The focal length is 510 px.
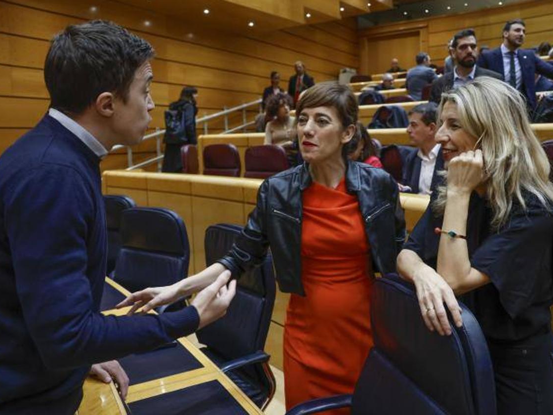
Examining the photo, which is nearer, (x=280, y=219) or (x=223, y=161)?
(x=280, y=219)

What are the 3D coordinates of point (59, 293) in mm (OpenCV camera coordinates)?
(-347, 137, 816)

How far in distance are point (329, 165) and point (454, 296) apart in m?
0.74

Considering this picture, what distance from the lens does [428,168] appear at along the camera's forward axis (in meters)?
3.02

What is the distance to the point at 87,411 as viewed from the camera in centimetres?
122

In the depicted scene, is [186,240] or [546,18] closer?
[186,240]

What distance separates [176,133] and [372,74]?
9170mm

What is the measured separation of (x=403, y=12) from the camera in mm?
14060

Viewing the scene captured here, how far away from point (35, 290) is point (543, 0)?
13465 mm

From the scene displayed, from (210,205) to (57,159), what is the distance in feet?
7.96

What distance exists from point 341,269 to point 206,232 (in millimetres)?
831

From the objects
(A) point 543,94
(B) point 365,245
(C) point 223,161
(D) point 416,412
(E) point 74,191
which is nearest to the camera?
(E) point 74,191

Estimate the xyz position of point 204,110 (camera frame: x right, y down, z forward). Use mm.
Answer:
(-1341, -1812, 9535)

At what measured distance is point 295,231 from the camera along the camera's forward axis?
160cm

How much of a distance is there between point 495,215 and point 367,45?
564 inches

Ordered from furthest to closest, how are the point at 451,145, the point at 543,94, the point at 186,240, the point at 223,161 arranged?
the point at 223,161 > the point at 543,94 > the point at 186,240 > the point at 451,145

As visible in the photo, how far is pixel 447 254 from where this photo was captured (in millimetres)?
1189

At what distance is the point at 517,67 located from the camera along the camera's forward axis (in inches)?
169

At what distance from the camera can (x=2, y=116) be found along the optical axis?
256 inches

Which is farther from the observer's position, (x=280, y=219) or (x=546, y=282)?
(x=280, y=219)

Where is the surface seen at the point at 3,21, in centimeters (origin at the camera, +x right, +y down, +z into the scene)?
(-346, -236, 648)

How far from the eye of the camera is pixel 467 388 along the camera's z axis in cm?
91

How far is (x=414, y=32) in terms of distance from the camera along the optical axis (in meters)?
13.7
